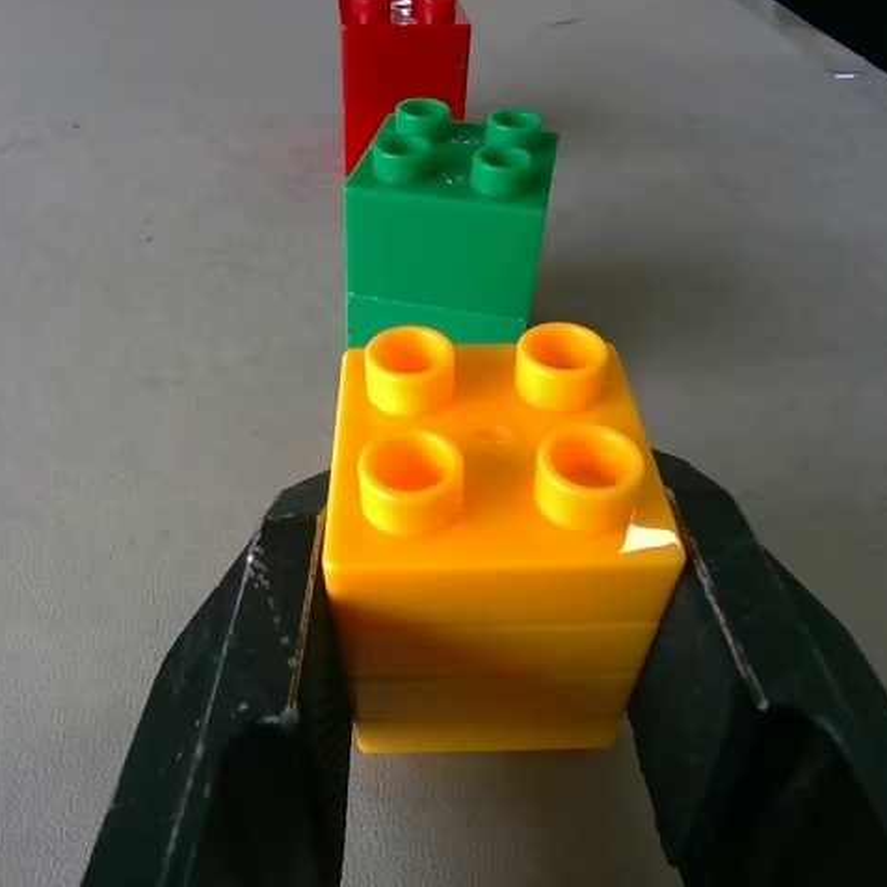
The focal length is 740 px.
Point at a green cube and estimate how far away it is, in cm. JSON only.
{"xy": [447, 198], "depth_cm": 10.3}
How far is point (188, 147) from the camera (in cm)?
20.7
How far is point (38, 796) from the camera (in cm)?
8.7
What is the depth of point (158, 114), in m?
0.223
